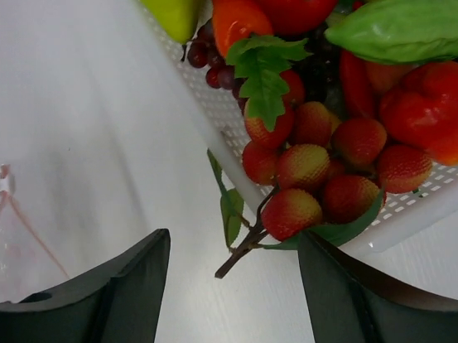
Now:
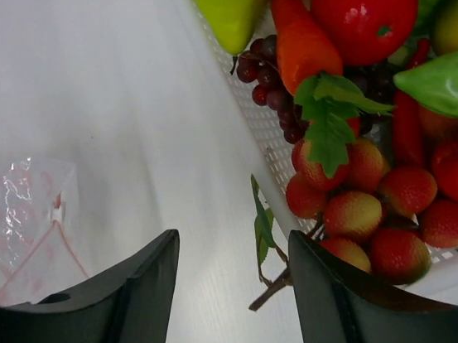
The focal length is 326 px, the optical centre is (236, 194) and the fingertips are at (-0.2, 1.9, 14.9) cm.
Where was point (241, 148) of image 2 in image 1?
[198, 127]
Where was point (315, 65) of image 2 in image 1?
[245, 28]
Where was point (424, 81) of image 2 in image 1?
[351, 29]
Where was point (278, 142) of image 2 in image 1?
[239, 123]
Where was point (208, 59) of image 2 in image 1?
[155, 49]
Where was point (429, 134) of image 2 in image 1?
[379, 91]
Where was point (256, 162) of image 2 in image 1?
[211, 137]
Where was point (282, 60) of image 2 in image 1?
[215, 30]
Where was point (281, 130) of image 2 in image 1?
[239, 111]
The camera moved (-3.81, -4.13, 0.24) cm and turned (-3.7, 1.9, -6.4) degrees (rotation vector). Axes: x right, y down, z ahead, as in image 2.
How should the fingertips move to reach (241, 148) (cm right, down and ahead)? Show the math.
Same point in image 1: (198, 127)
Lens distortion: small
Corrected for the turn = (198, 127) rotated by (3.7, -1.9, 6.4) degrees = (195, 100)
Shift in y = 100 − 148 = -48 px
Pixels from centre = 100 − 194 = -94 px
Depth = (focal length × move down − pixels from centre × move ahead) / shift = (326 × (-4.13) − (-94) × 0.24) / (-48) = (-1346.38 − (-22.56)) / (-48) = -1323.82 / (-48) = 27.6 cm
Right of the camera = (x − centre x) × depth / focal length = (241 − 236) × 27.6 / 326 = 0.4 cm
Down from the camera = (y − centre y) × depth / focal length = (148 − 194) × 27.6 / 326 = -3.9 cm
Offset = (right, down, depth) − fingertips = (0.4, -3.9, 27.6) − (-0.2, 1.9, 14.9) = (0.6, -5.8, 12.7) cm
Between the fingers? no
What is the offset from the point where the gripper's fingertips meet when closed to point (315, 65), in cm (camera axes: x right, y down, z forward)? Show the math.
Same point in image 1: (245, 28)
Lens distortion: small
Corrected for the turn = (245, 28) rotated by (3.7, -1.9, 6.4) degrees = (255, 2)
Shift in y = 2 − 65 = -63 px
Pixels from centre = 2 − 194 = -192 px
Depth = (focal length × move down − pixels from centre × move ahead) / shift = (326 × (-4.13) − (-192) × 0.24) / (-63) = (-1346.38 − (-46.08)) / (-63) = -1300.3 / (-63) = 20.6 cm
Right of the camera = (x − centre x) × depth / focal length = (315 − 236) × 20.6 / 326 = 5.0 cm
Down from the camera = (y − centre y) × depth / focal length = (65 − 194) × 20.6 / 326 = -8.2 cm
Offset = (right, down, depth) − fingertips = (5.0, -8.2, 20.6) − (-0.2, 1.9, 14.9) = (5.2, -10.1, 5.7) cm
Between the fingers? no
